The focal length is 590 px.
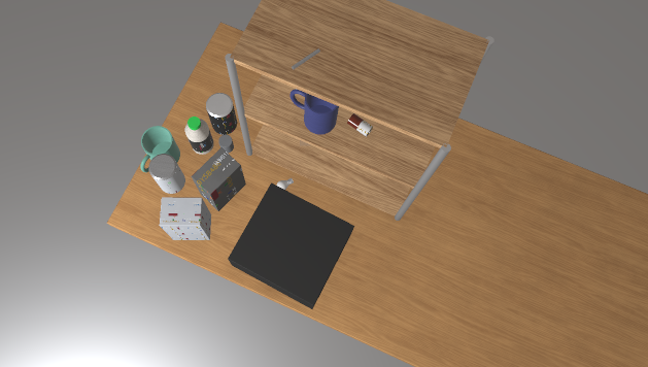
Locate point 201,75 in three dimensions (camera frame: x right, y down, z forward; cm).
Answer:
(-33.0, -29.0, 157.3)

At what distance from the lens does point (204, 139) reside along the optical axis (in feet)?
4.68

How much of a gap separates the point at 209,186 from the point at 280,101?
250 millimetres

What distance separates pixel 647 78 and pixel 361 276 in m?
1.60

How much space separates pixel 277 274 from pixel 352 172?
337 mm

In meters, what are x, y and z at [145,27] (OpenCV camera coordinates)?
(-0.711, -0.622, 2.312)

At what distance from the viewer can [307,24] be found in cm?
106.6

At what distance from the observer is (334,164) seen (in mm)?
1502

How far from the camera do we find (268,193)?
4.537 feet

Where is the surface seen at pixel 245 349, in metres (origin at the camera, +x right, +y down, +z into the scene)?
(-0.261, 0.554, 1.976)

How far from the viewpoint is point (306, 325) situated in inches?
79.09

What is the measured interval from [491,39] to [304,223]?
1.882ft

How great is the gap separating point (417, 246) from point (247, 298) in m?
0.78

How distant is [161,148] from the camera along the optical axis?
59.17 inches

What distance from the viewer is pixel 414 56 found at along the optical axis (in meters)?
1.06

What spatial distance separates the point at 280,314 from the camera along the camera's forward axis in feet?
6.61

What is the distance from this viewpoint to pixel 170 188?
1.43 meters
